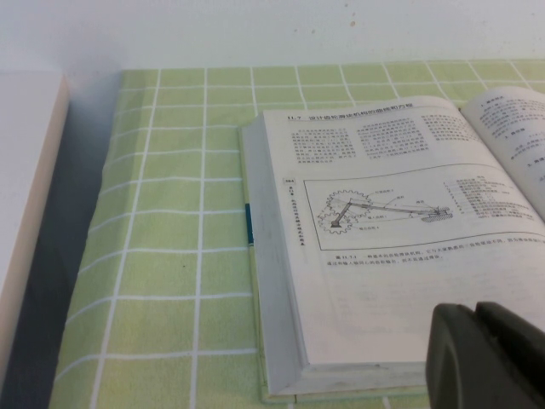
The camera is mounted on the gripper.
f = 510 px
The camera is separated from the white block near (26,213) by 37 cm.
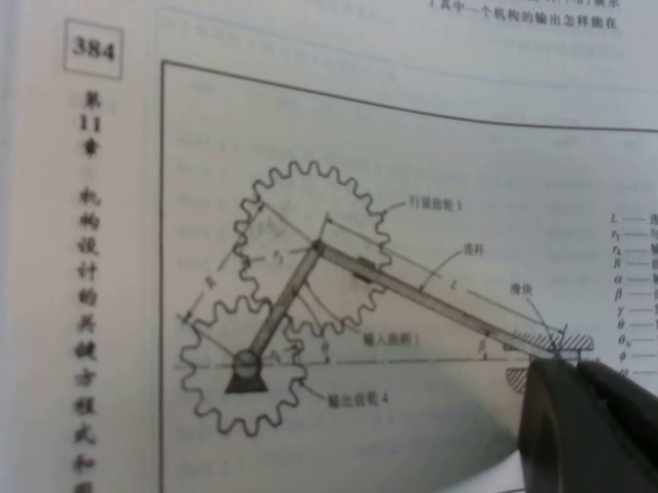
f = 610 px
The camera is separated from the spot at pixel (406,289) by 12 cm.
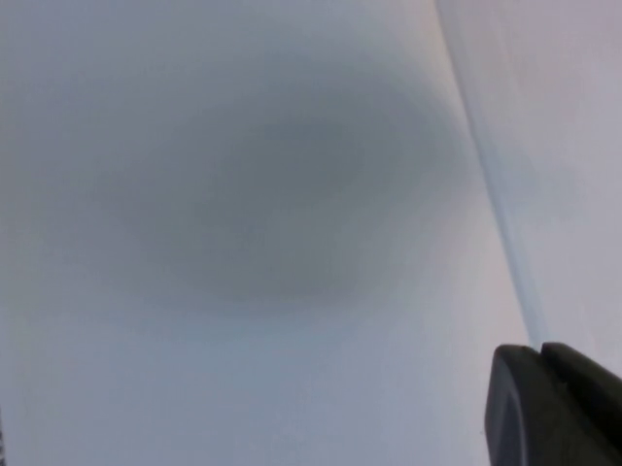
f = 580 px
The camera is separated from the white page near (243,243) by 20 cm.
